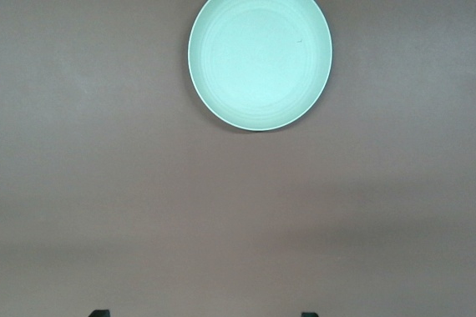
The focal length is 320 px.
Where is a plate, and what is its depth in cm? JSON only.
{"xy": [260, 53], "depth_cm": 52.2}
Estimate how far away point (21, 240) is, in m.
0.604
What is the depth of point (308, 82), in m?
0.531
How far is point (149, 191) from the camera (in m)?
0.583
